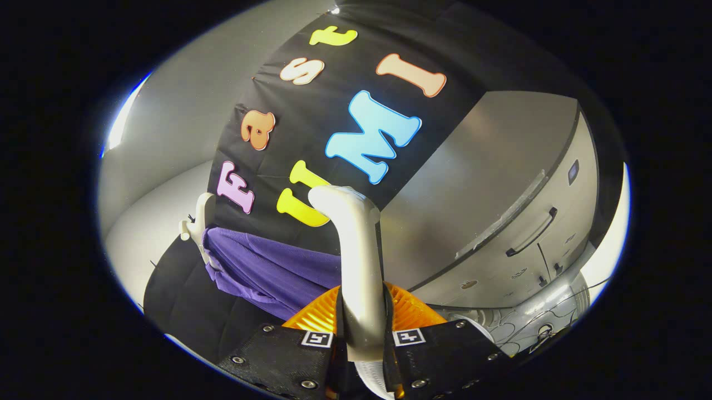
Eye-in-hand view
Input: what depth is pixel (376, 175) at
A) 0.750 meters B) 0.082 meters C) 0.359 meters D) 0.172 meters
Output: A) 0.750 meters
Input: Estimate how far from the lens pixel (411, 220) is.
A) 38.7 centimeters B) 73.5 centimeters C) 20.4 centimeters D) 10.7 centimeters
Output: A) 38.7 centimeters
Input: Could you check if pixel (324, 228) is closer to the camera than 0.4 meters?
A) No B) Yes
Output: A) No
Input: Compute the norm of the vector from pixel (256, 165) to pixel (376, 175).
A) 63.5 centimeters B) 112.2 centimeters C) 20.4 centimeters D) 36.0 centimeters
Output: A) 63.5 centimeters
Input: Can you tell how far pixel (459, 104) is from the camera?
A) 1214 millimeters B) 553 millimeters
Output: B) 553 millimeters
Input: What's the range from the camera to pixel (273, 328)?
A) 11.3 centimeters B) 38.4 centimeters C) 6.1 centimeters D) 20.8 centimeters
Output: C) 6.1 centimeters
